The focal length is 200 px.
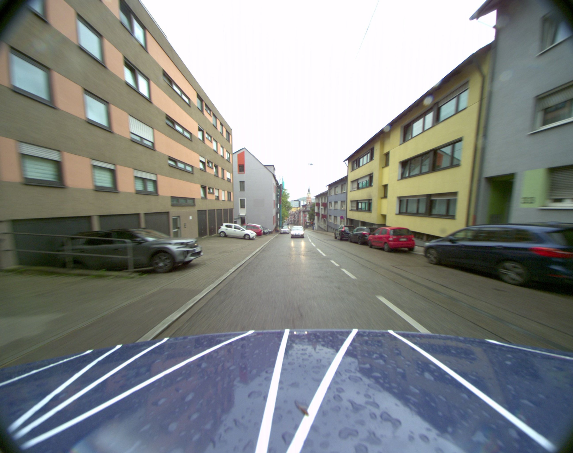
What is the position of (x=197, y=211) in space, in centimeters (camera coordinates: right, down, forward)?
(-807, -155, 1807)

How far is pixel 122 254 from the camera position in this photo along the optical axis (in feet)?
20.8

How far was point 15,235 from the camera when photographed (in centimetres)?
599

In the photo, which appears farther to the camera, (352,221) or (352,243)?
(352,221)

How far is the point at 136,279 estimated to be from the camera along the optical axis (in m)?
6.21

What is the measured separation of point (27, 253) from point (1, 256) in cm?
60

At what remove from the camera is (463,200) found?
1011 cm

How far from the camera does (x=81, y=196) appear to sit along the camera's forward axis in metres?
7.85

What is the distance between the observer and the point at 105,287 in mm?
5279

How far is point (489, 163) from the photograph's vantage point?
883 cm

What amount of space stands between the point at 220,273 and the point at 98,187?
695 centimetres

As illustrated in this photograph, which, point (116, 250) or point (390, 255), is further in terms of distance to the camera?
point (390, 255)

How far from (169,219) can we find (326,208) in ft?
124

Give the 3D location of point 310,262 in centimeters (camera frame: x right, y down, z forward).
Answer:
(97, 144, 865)

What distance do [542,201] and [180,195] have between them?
18.8m

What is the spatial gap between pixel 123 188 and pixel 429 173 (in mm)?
17139

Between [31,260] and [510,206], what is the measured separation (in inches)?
723

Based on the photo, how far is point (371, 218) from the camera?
21.7 meters

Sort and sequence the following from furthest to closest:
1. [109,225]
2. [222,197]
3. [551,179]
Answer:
1. [222,197]
2. [109,225]
3. [551,179]

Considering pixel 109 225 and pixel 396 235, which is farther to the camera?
pixel 396 235

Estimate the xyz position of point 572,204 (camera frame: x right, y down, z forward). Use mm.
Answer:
(9104, -760, 6433)

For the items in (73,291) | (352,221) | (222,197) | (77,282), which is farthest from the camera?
(352,221)

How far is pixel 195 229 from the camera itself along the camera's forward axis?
1740 cm
